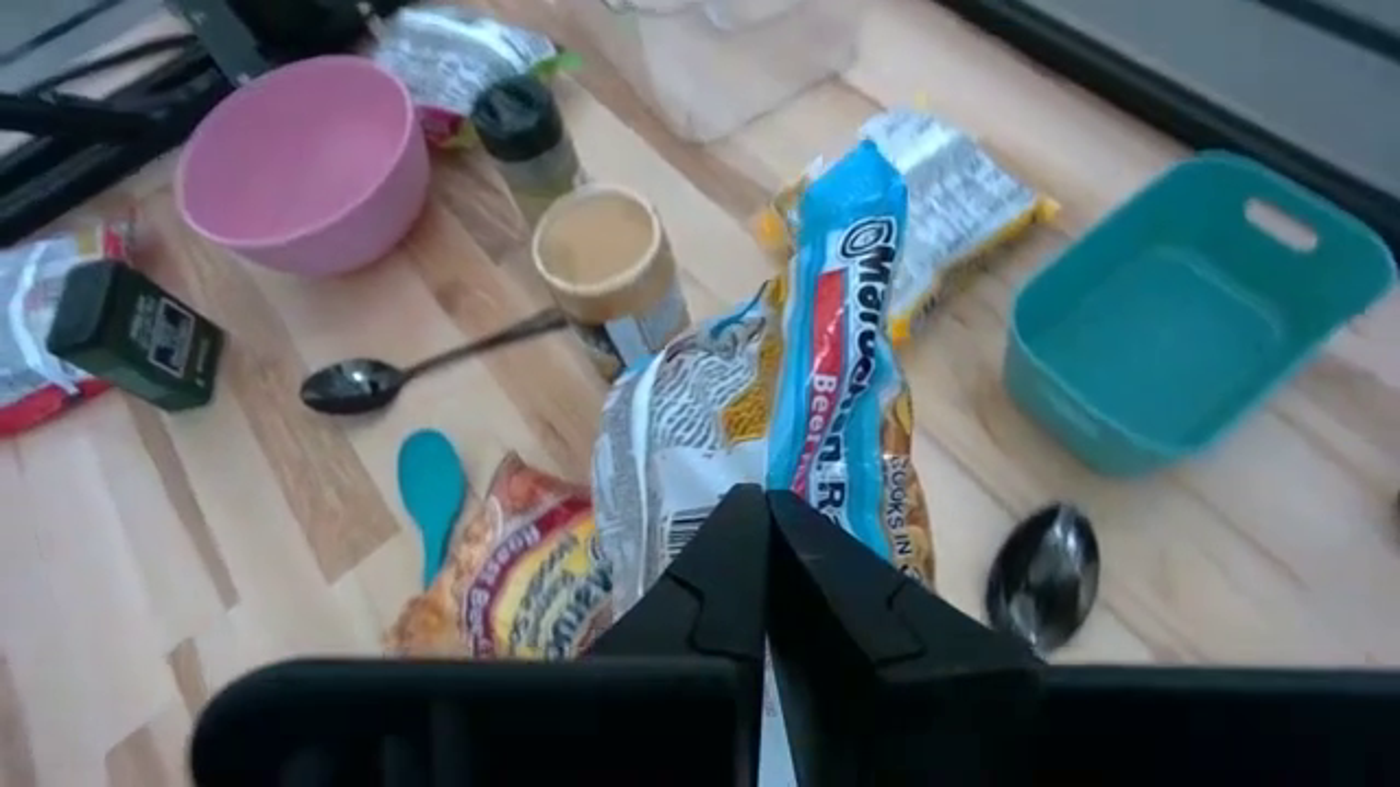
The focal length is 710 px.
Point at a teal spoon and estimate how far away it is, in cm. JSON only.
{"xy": [429, 462], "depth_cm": 38.4}
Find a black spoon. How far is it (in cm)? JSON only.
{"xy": [1042, 582], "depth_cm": 30.6}
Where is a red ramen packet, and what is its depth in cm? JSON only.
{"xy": [47, 383], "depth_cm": 43.8}
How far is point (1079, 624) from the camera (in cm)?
30.6
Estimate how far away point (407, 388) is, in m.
0.423
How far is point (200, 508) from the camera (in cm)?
40.7
